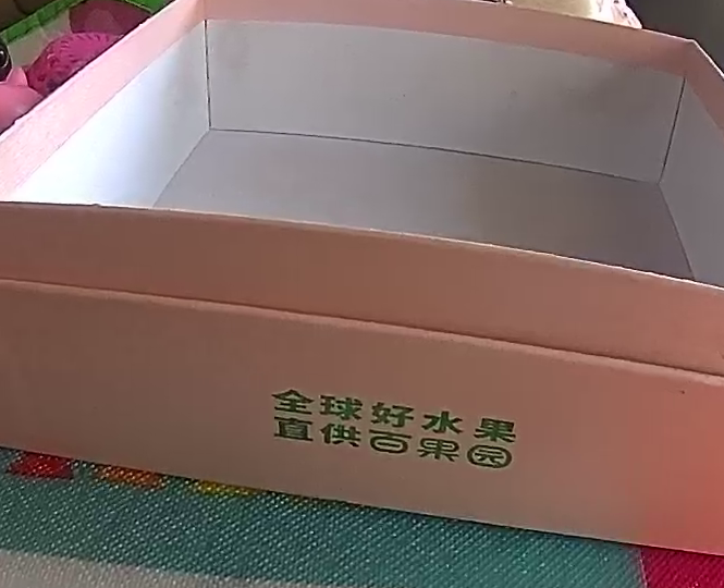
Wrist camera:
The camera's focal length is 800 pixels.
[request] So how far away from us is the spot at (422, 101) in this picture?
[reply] 325 mm
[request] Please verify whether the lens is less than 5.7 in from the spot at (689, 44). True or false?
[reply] false
